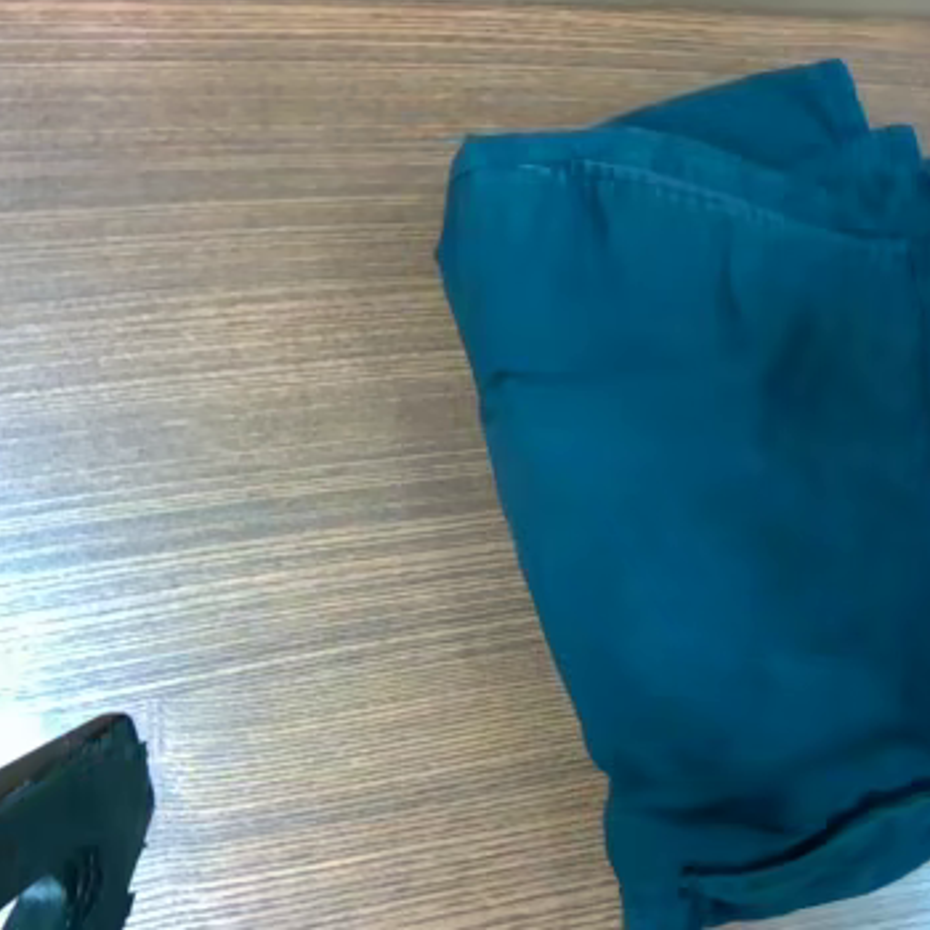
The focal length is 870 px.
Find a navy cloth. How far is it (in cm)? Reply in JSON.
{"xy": [846, 567], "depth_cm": 31.1}
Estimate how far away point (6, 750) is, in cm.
27.8
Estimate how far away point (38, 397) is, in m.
0.31
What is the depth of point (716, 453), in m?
0.31
